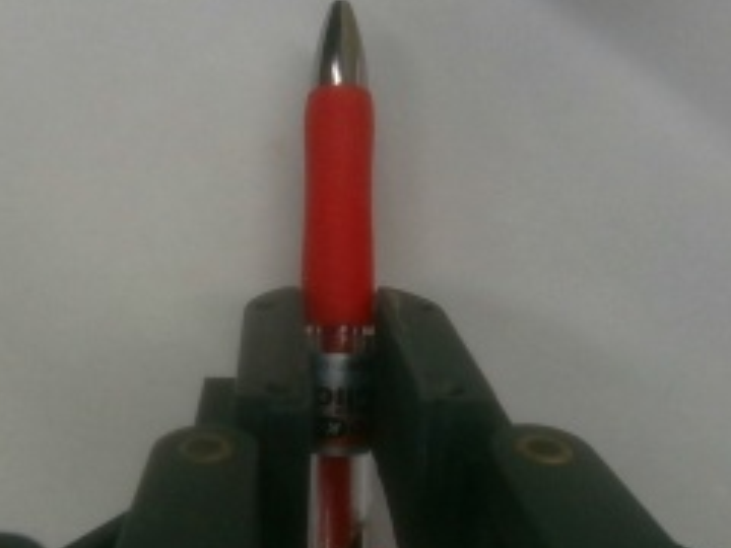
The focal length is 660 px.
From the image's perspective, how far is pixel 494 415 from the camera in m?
0.072

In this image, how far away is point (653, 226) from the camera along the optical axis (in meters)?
0.131

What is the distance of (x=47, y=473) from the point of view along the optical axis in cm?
11.4

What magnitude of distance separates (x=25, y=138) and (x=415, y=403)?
0.097m

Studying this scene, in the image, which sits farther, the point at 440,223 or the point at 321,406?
the point at 440,223

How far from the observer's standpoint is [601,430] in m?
0.124

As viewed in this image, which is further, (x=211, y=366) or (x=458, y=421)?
(x=211, y=366)

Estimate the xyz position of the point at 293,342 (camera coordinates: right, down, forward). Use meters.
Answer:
(-0.009, 0.009, 0.082)

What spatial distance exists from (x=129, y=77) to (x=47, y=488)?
0.080 meters

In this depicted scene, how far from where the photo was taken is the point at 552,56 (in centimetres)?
13.5

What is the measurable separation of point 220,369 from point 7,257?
47 mm

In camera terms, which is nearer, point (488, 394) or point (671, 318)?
point (488, 394)

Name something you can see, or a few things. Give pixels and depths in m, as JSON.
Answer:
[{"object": "red pen", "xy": [336, 205], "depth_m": 0.088}]

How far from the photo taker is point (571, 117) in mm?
133

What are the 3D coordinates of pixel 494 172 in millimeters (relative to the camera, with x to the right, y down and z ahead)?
(24, -19, 130)

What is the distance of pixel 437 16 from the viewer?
0.134m

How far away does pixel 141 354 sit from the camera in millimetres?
119
